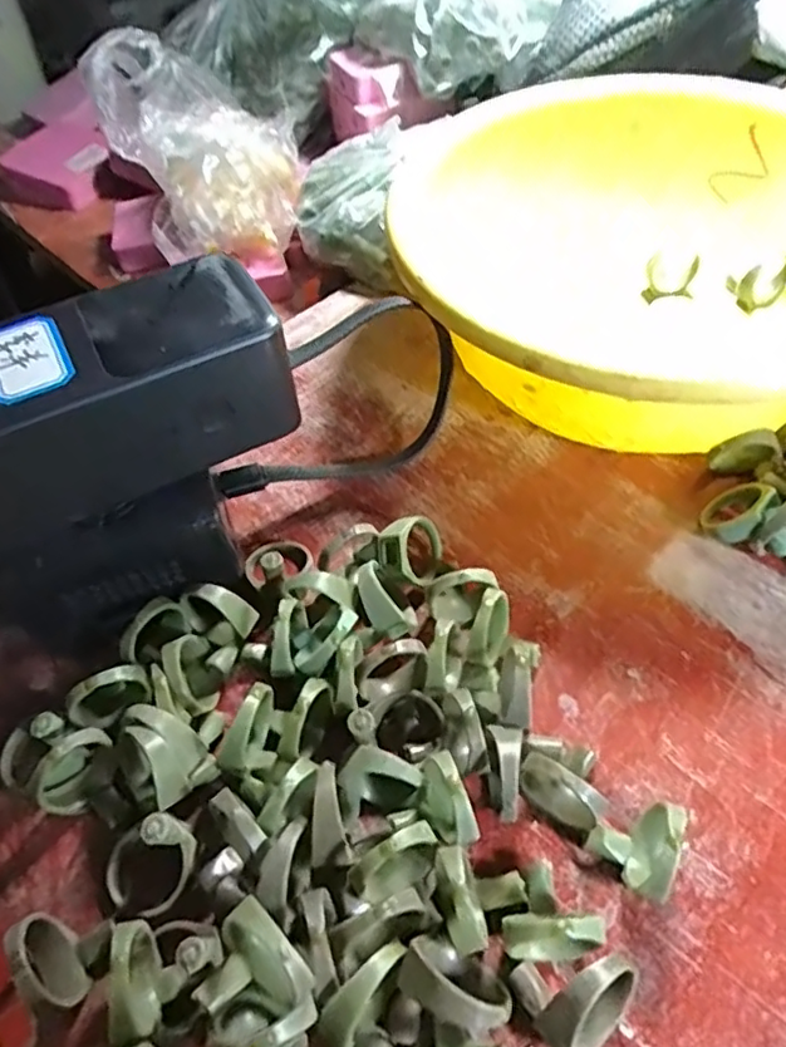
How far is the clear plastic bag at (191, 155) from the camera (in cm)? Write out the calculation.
Endpoints: (117, 28), (285, 251)
Real size ~ 15.5 cm
Size in the image = sqrt((285 - 117)**2 + (251 - 28)**2) = 279 px
Focal length ~ 720 px
Distance from the camera = focal length * real size / size in the image = 720 * 15.5 / 279 = 40.0 cm
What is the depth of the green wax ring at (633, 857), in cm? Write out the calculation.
Endpoints: (584, 847), (683, 847)
Real size ~ 2.9 cm
Size in the image = 683 - 584 = 99 px
Distance from the camera = focal length * real size / size in the image = 720 * 2.9 / 99 = 21.1 cm
